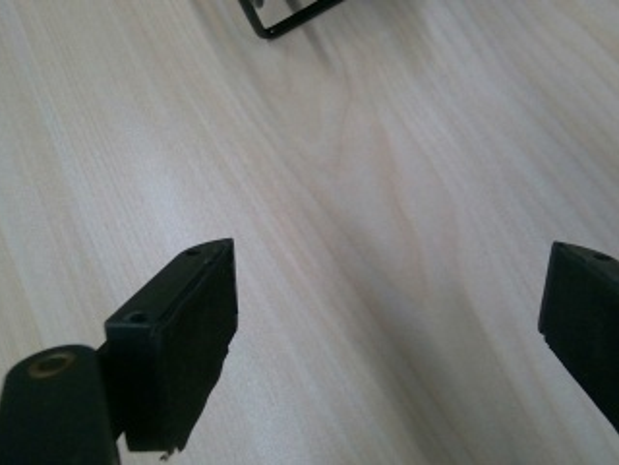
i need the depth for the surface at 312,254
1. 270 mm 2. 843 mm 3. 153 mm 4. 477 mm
3
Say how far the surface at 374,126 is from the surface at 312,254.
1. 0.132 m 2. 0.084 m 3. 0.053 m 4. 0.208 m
3
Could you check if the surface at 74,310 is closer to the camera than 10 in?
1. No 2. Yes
2
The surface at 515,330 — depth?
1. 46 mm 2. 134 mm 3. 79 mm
2
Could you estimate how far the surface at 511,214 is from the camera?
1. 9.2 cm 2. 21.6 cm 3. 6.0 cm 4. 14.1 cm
4
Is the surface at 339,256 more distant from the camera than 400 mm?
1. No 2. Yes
1
